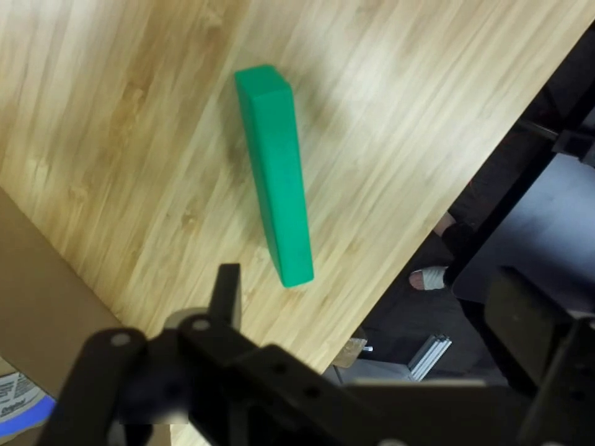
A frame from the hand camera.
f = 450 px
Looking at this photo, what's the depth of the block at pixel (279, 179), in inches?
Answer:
6.4 inches.
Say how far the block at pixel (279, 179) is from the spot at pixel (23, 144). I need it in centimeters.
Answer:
9.2 centimeters.
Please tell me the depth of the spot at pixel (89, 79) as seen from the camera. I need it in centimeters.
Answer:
15.5 centimeters.
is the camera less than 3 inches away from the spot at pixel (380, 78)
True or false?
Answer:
False.
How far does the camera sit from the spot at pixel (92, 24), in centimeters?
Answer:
14.6 centimeters.
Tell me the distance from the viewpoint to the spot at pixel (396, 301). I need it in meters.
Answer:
1.606 meters.
